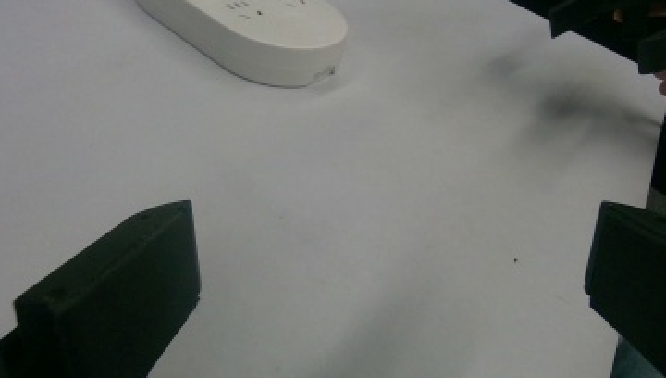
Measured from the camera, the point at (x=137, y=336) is 69 mm away.
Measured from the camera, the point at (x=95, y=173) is 198 mm away.
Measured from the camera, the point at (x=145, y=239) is 72 mm away.
